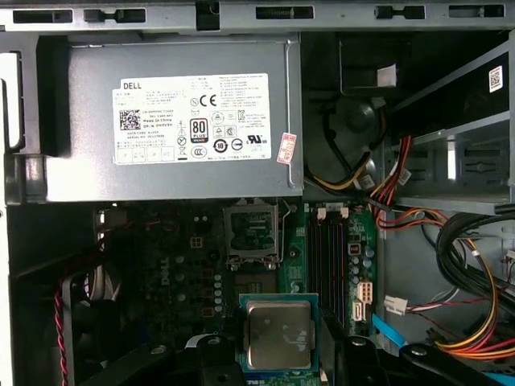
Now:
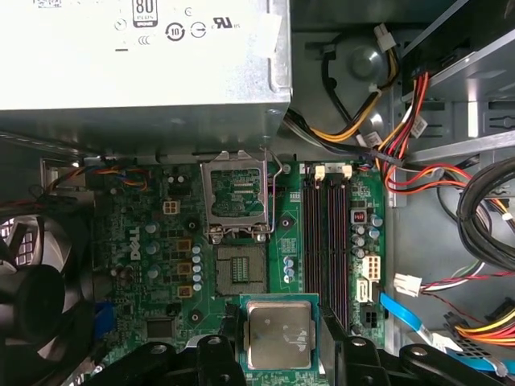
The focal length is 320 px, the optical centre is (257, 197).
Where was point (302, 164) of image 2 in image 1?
[306, 204]
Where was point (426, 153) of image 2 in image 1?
[410, 201]
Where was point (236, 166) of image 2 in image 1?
[252, 210]
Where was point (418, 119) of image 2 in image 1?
[403, 171]
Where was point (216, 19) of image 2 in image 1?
[249, 137]
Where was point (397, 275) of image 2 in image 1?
[387, 297]
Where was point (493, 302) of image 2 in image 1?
[469, 319]
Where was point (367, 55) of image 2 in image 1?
[362, 108]
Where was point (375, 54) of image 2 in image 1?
[369, 108]
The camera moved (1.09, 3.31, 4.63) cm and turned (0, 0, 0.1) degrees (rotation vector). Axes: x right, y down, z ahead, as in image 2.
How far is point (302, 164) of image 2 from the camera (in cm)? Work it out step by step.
Same point in image 1: (306, 204)
Lens distortion: small
Without the rotation = (306, 204) rotated by (0, 0, -0.1) degrees = (306, 204)
Shift in y = 204 − 164 = 40 px
Pixels from centre = 204 − 197 = 7 px
Depth = (focal length × move down − pixels from centre × move ahead) ÷ shift = (320 × 3.31 − 7 × 4.63) ÷ 40 = (1059.2 − 32.41) ÷ 40 = 1026.79 ÷ 40 = 25.7 cm
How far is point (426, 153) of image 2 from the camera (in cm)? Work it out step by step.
Same point in image 1: (410, 201)
Lens distortion: small
Without the rotation = (410, 201) rotated by (0, 0, -0.1) degrees = (410, 201)
Shift in y = 201 − 153 = 48 px
Pixels from centre = 201 − 197 = 4 px
Depth = (focal length × move down − pixels from centre × move ahead) ÷ shift = (320 × 3.31 − 4 × 4.63) ÷ 48 = (1059.2 − 18.52) ÷ 48 = 1040.68 ÷ 48 = 21.7 cm
